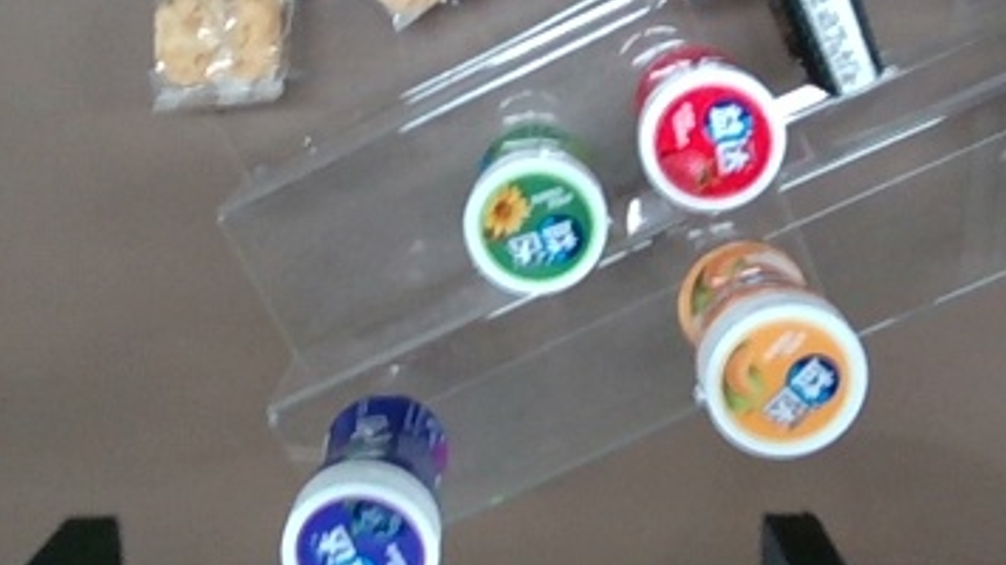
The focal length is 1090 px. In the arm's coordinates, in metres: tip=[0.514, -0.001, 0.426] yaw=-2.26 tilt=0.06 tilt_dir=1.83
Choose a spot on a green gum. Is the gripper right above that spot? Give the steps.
Green gum: at (538, 218)
Where the gripper would land: (521, 170)
Gap right in the image ≈ 0.007 m
Gap up in the image ≈ -0.019 m
Image right, in the arm's axes = (cos(yaw), sin(yaw)) = (cos(-2.26), sin(-2.26)) = (-0.636, -0.772)
Image up, in the arm's axes = (-sin(yaw), cos(yaw)) = (0.772, -0.636)
Move = gap right × image right + gap up × image up = 0.007 × (-0.636, -0.772) + (-0.019) × (0.772, -0.636) = (-0.019, 0.007) m
New position = tip + move = (0.514, -0.001) + (-0.019, 0.007) = (0.495, 0.006) m
Distance to move = √((-0.019)² + 0.007²) = 0.02025 m
Lined up (within 0.02 m)? 0.02025 ≥ 0.02, so no
